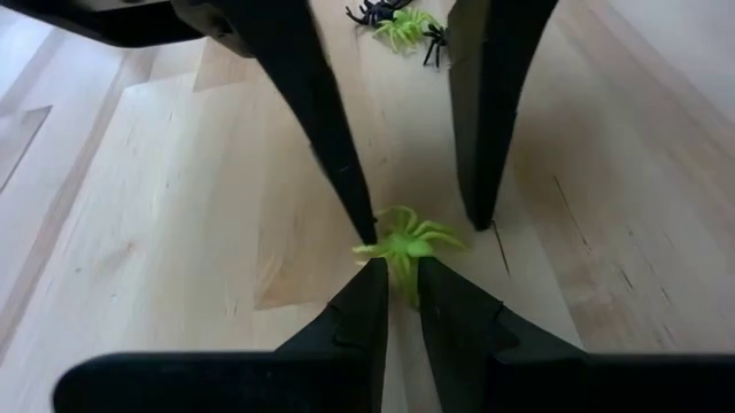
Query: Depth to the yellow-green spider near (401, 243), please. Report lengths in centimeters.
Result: Around 11.7 cm.
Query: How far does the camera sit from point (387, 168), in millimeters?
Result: It's about 138 mm away.
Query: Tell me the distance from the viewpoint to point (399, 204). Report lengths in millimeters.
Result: It's 128 mm away.
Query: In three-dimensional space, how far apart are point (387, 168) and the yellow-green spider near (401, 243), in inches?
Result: Roughly 1.3 in.
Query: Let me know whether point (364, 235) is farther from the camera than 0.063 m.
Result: yes
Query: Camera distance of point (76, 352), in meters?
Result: Its depth is about 0.121 m.
